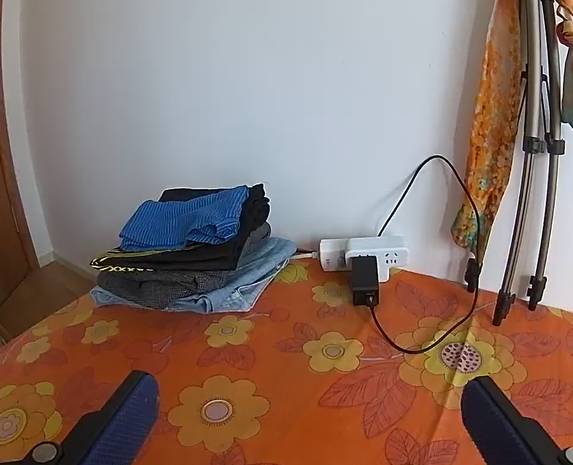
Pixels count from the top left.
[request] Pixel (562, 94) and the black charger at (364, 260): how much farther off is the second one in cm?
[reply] Roughly 18.2cm.
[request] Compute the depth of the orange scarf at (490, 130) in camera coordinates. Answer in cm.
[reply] Close to 42.7cm.
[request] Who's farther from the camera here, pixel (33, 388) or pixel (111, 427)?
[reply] Pixel (33, 388) is further.
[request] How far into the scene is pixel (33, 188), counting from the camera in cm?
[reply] I'd estimate 148.1cm.
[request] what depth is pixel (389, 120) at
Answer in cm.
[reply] 53.0cm, roughly.
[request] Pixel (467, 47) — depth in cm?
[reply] Maybe 42.5cm.
